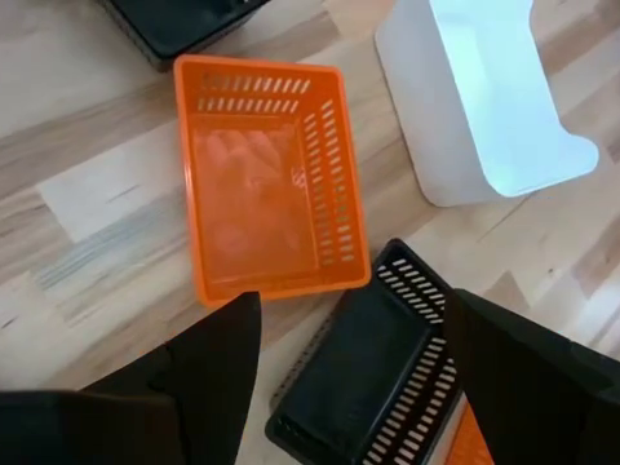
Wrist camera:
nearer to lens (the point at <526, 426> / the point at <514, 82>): the point at <526, 426>
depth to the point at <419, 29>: 32.2 centimetres
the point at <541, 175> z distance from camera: 36.4 centimetres
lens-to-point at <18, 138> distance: 26.4 centimetres
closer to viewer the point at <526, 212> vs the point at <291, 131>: the point at <291, 131>
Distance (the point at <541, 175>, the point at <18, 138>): 40.1 centimetres
